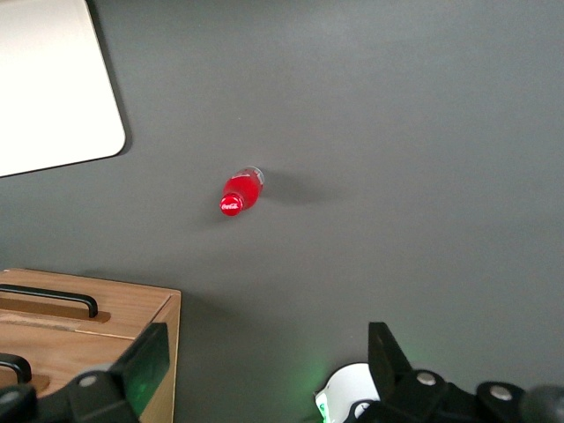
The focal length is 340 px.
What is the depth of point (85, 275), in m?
0.65
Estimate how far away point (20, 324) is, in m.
0.51
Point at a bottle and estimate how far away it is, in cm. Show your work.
Pixel: (243, 187)
Opposite edges: (225, 183), (256, 199)
Size in pixels = sqrt((256 - 225)^2 + (199 - 183)^2) = 35 px
Real size ≈ 5.1 cm
Depth = focal length * real size / size in pixels = 340 * 5.1 / 35 = 49.5 cm
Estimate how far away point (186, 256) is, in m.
0.64
